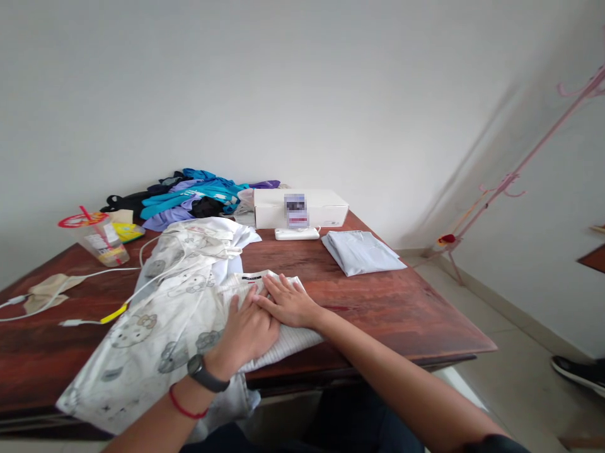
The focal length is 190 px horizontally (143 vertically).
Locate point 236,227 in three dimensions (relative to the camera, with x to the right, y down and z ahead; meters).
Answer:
(-0.223, 0.004, 0.636)

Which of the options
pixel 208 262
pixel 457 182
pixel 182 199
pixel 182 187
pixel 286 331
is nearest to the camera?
pixel 286 331

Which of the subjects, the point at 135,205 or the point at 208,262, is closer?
the point at 208,262

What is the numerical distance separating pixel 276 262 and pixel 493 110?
55.82 inches

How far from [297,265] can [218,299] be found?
22.7cm

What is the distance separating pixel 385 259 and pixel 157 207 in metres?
0.789

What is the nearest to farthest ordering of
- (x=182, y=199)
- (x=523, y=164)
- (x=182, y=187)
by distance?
1. (x=182, y=199)
2. (x=182, y=187)
3. (x=523, y=164)

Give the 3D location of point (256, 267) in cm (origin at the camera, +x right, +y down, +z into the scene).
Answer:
(-12.8, 14.8, 52.7)

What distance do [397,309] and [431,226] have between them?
1404 mm

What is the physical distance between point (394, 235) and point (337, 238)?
1.182m

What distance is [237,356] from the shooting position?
287 millimetres

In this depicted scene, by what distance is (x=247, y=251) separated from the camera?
0.596 m

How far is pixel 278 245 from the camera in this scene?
63.1 cm

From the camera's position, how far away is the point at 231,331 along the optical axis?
323 mm

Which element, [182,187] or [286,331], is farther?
[182,187]

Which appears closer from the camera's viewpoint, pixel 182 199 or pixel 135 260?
pixel 135 260

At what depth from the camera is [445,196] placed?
1407mm

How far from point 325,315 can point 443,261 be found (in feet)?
5.296

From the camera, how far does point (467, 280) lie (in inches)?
61.38

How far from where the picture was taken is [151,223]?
2.170ft

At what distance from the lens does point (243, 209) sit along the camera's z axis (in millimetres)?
818

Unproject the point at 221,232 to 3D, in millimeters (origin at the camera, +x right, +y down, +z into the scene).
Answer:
(-257, 24, 591)

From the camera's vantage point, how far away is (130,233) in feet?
1.934
